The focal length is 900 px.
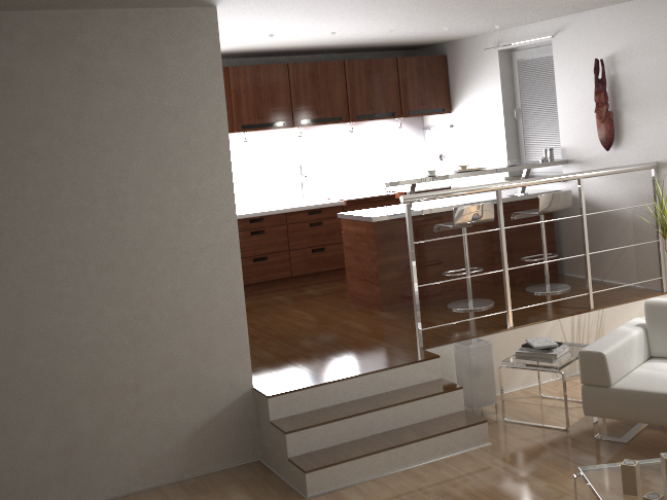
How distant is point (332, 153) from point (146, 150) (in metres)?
4.59

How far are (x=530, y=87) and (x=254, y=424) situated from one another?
4.51 m

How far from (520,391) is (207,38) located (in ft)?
10.9

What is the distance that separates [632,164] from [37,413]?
15.9 feet

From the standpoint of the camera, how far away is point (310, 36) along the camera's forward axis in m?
7.63

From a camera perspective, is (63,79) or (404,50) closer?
(63,79)

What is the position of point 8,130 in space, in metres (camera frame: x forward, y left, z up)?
(5.00, 1.78, 0.66)

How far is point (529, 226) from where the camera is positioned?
809cm

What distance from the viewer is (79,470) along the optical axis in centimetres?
534

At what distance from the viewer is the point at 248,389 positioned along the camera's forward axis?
225 inches

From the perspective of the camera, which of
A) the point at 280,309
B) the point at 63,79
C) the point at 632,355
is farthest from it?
the point at 280,309

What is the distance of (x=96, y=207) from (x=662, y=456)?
10.7ft

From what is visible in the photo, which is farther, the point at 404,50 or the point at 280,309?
the point at 404,50

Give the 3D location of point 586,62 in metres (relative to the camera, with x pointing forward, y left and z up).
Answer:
(7.56, -2.18, 1.61)

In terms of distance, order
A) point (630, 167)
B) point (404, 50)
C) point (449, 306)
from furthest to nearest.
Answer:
point (404, 50), point (449, 306), point (630, 167)

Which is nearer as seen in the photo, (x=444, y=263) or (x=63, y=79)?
(x=63, y=79)

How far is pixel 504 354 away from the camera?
652cm

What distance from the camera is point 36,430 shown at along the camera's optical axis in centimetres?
522

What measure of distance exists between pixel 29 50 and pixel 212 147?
1.17m

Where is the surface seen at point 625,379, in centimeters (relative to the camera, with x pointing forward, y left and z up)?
(529, -170, -75)

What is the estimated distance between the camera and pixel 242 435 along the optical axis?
5.73m

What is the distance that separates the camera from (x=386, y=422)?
5.57 m

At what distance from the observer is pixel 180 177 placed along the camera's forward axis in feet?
17.8
